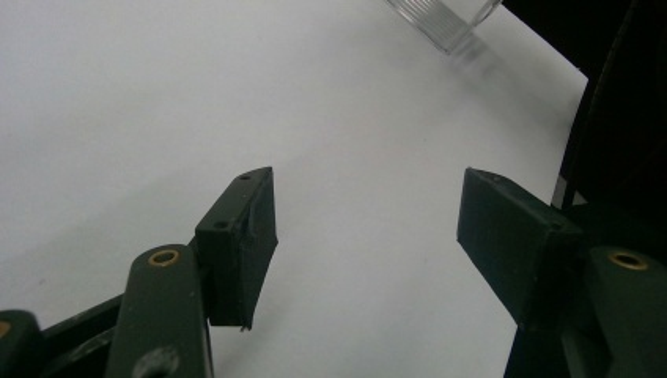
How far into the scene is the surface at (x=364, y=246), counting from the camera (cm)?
around 18.8 centimeters

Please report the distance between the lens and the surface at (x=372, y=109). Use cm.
around 24.9 centimeters

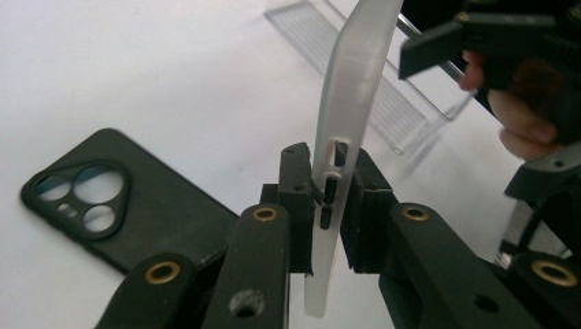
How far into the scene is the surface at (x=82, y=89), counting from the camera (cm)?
around 24.4 centimeters

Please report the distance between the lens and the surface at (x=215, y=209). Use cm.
around 22.8 centimeters

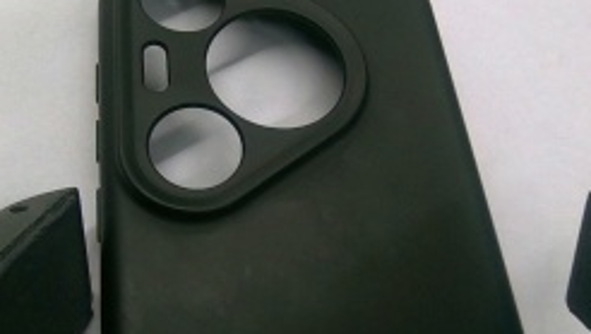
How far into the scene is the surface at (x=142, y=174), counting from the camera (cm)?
around 9.6 centimeters

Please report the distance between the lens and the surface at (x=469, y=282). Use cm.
around 10.0 centimeters

